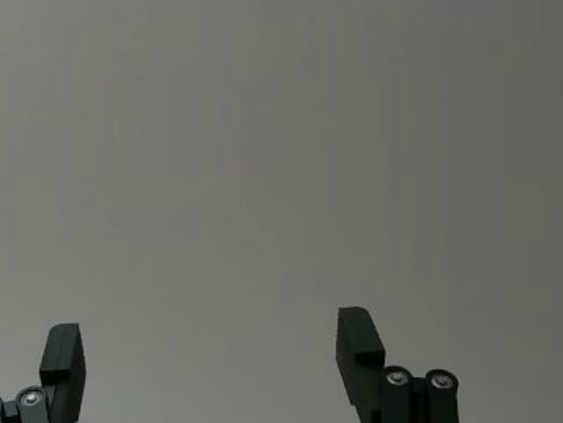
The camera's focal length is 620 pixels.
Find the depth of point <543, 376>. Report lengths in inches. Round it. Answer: Approximately 16 in.
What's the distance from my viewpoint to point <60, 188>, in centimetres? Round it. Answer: Approximately 45 cm.
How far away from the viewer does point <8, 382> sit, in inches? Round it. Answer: Approximately 21 in.
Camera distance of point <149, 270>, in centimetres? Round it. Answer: Approximately 45 cm.
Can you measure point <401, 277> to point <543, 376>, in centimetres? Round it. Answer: Approximately 10 cm.
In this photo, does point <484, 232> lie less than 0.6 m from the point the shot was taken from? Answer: Yes.
